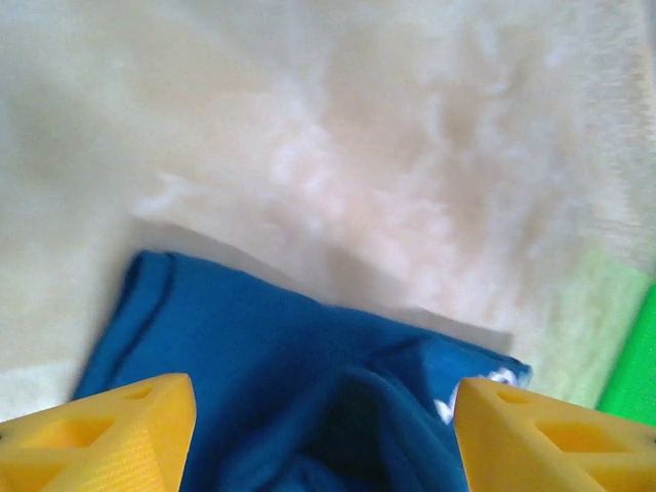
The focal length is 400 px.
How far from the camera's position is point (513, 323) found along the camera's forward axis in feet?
1.067

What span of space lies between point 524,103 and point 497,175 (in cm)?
4.8

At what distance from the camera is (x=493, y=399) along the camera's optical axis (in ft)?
0.256

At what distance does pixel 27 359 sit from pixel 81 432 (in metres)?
0.061

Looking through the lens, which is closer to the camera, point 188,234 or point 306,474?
point 188,234

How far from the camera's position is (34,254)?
0.111 metres

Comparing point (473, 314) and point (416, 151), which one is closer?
point (416, 151)

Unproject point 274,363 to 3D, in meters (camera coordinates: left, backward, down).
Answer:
(0.020, -0.168, 0.047)

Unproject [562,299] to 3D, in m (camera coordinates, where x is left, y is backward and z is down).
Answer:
(-0.232, -0.385, 0.048)

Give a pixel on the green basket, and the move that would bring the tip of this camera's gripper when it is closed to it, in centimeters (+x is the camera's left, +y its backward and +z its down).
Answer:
(636, 369), offset (-45.9, -48.8, 14.1)

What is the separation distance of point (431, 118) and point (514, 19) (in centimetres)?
8.3

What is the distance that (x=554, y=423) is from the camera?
7.1 centimetres

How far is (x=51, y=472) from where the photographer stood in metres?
0.059

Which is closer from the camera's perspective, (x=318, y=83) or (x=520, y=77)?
(x=318, y=83)

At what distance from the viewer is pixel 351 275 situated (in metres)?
0.193

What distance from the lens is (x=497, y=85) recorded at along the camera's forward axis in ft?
0.743

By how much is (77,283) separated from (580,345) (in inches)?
20.45

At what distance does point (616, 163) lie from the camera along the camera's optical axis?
0.379m
